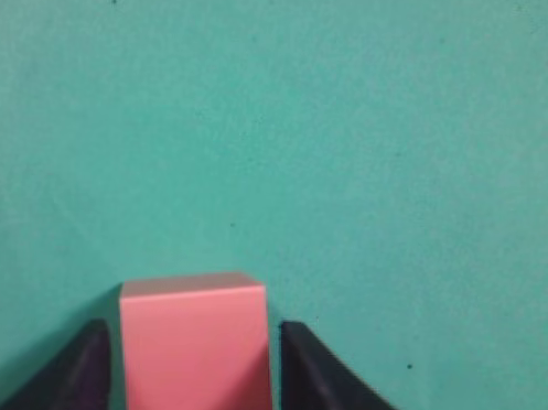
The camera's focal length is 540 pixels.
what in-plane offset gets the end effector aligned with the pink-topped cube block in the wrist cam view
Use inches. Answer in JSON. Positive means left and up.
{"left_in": 0.0, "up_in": -0.1}
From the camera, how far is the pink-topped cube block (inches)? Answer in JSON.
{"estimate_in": 4.5}
